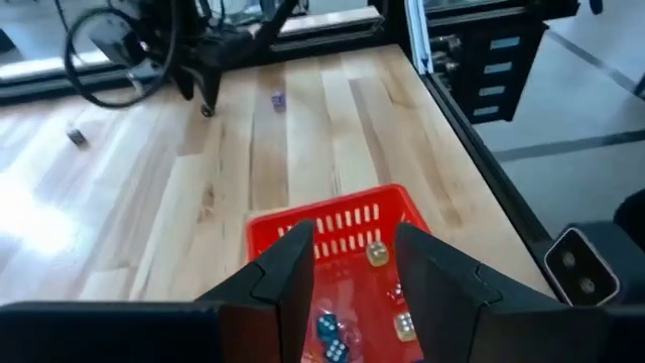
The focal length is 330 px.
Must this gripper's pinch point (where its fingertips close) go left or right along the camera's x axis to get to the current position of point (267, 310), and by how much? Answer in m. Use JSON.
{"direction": "left", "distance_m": 0.020}

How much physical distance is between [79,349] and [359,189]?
28.5 cm

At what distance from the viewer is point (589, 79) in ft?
6.145

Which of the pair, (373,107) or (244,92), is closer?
(373,107)

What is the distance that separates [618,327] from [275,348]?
50mm

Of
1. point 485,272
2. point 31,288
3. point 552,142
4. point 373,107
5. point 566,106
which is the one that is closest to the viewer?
point 485,272

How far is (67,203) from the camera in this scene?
0.351m

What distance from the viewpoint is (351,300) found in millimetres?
235

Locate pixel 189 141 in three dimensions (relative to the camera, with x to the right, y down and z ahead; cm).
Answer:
(-16.7, -5.3, 40.5)

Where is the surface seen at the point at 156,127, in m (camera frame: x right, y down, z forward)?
(-0.226, -0.076, 0.437)

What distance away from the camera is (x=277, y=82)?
0.484 meters

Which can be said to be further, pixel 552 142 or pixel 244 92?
pixel 552 142

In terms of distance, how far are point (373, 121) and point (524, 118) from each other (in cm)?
165.4

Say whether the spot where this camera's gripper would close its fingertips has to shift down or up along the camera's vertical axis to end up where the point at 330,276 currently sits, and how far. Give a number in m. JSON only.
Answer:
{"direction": "down", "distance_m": 0.052}

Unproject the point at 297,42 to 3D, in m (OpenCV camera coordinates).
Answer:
(-0.043, -0.228, 0.527)

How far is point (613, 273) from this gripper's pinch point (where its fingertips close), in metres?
0.164

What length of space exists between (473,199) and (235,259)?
0.214 metres

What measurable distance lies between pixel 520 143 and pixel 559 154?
0.167m

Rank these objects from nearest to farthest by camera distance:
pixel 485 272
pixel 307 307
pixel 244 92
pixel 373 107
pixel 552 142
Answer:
1. pixel 485 272
2. pixel 307 307
3. pixel 373 107
4. pixel 244 92
5. pixel 552 142

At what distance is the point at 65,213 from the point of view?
0.340 metres

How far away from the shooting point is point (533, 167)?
1440mm

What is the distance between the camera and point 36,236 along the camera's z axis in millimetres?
321

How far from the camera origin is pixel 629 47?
6.736 ft

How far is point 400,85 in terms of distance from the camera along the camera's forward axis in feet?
1.438

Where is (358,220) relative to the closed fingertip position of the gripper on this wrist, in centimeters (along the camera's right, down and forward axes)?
(1.5, 0.8, 13.4)

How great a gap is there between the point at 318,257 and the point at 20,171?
1.339ft
